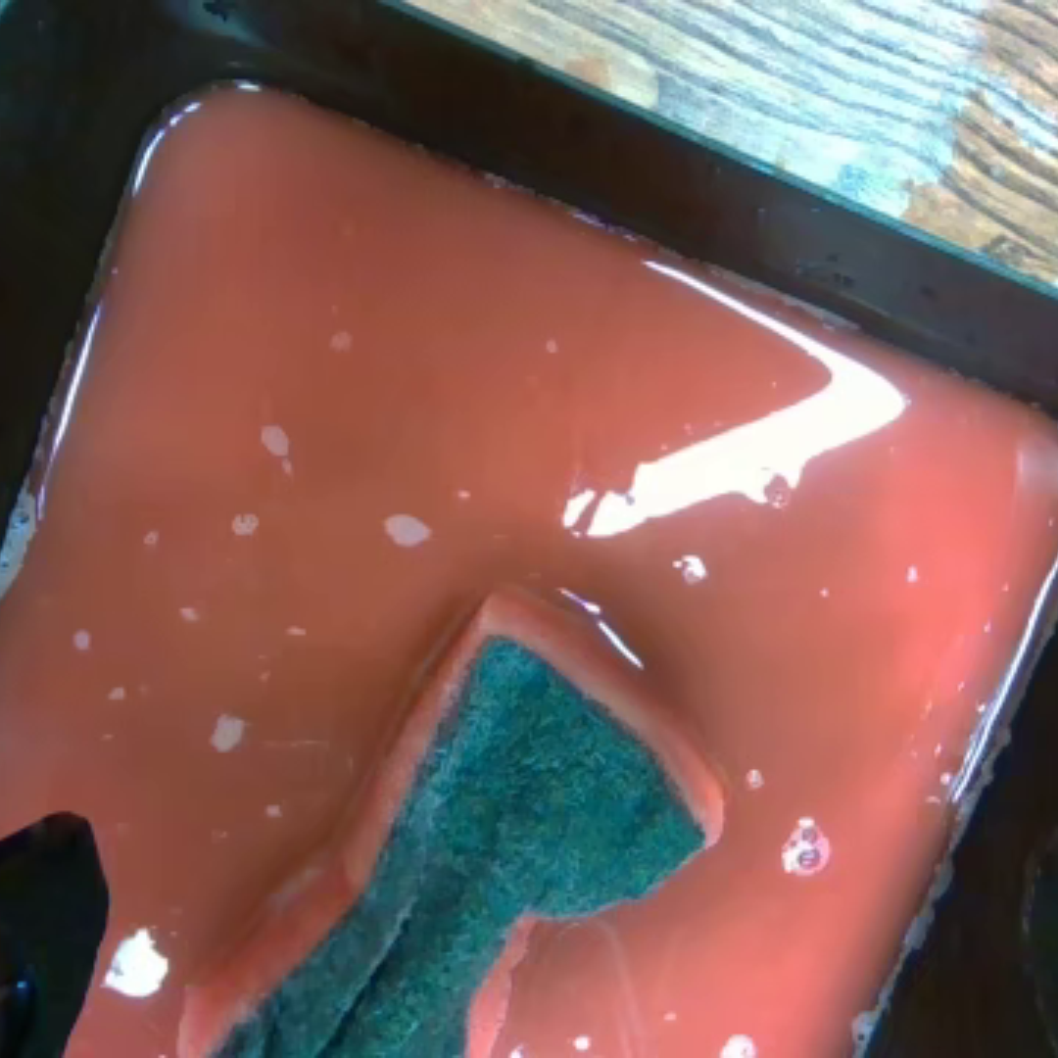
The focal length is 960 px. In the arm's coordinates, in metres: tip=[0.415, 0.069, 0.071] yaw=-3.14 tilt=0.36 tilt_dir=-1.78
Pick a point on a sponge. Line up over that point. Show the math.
Sponge: pixel (542, 797)
Going straight down, the gripper lands at: (536, 732)
Gap right in the picture ≈ 0.001 m
Gap up in the picture ≈ -0.010 m
Picture right, in the arm's axes = (cos(yaw), sin(yaw)) = (cos(-3.14), sin(-3.14)) = (-1.000, -0.002)
Picture up, in the arm's axes = (-sin(yaw), cos(yaw)) = (0.002, -1.000)
Move = gap right · picture right + gap up · picture up = 0.001 · (-1.000, -0.002) + (-0.010) · (0.002, -1.000) = (-0.001, 0.010) m
Target = tip + move = (0.415, 0.069) + (-0.001, 0.010) = (0.414, 0.079) m
Distance to move = √((-0.001)² + 0.010²) = 0.010 m
Lined up already (within 0.02 m)? 0.010 < 0.02, so yes
